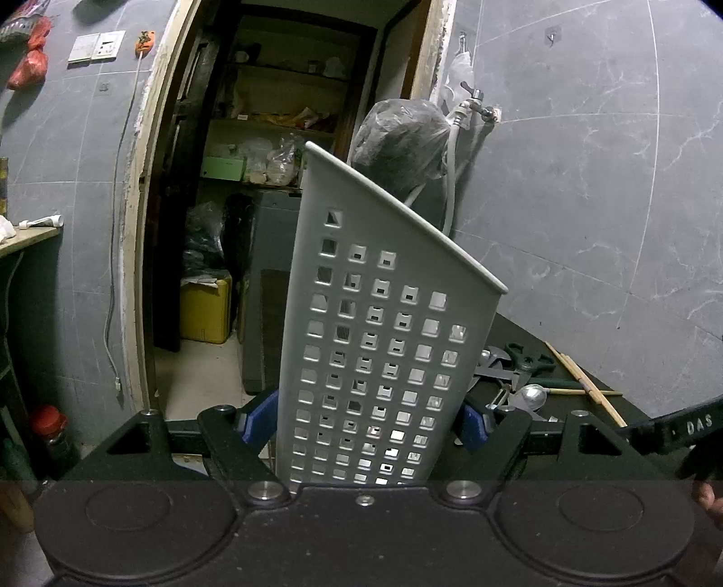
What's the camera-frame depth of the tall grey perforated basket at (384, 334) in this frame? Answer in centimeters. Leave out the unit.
11.0

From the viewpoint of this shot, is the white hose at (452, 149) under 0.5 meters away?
no

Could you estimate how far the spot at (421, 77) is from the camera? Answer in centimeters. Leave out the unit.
84.5

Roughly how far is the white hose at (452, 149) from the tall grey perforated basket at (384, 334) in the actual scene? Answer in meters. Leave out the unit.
0.794

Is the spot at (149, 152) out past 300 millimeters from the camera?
yes

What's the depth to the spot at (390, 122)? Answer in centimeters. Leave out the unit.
66.9

